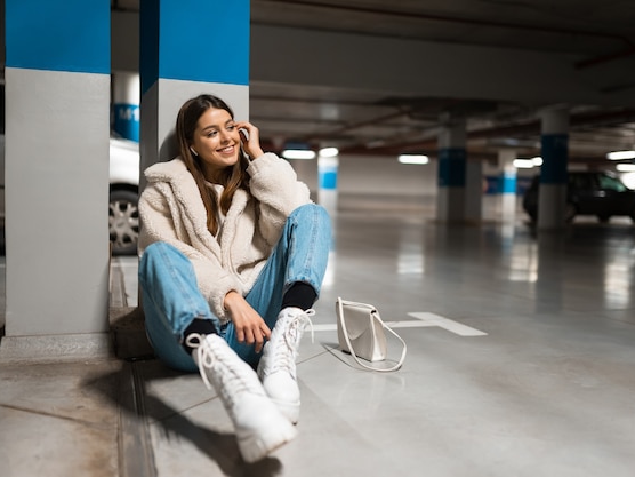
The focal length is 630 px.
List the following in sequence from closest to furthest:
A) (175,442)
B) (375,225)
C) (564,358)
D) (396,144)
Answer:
(175,442)
(564,358)
(375,225)
(396,144)

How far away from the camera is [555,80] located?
441 inches

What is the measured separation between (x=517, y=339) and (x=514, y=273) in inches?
108

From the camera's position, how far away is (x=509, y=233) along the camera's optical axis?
39.9 feet

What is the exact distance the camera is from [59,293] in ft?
8.05

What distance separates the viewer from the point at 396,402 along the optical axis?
6.64 feet

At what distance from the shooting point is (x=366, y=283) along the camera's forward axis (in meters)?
4.91

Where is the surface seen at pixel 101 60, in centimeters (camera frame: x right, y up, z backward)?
(-85, 70, -247)

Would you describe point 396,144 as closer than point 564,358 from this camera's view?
No

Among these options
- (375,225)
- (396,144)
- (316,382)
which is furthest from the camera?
(396,144)

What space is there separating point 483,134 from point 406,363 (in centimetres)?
1942

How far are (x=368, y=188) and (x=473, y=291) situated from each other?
26.6 metres

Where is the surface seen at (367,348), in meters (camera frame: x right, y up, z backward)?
(0.20, -0.44, -2.53)

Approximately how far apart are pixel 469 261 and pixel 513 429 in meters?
5.04

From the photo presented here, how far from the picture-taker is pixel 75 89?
2.45m

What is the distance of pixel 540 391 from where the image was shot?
7.17 feet

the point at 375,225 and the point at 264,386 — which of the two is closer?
the point at 264,386

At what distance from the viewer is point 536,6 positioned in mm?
8235

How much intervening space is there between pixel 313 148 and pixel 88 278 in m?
25.6

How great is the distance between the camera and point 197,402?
195cm

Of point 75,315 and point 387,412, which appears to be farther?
point 75,315

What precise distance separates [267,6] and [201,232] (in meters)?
7.06

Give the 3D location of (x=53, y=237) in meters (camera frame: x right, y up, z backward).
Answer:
(-1.02, 0.00, -2.43)
